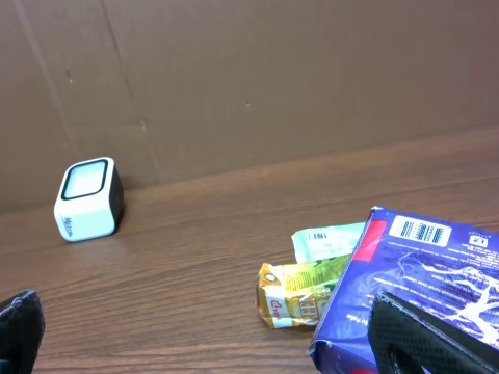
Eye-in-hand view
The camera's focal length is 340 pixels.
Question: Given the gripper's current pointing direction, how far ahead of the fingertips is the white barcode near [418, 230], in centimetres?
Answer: about 11.7 cm

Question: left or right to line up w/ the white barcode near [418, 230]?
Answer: right

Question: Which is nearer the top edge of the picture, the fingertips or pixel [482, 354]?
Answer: the fingertips

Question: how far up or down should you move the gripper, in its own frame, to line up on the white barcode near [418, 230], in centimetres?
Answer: down 4.7 cm

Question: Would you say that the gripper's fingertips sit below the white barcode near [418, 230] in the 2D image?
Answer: yes

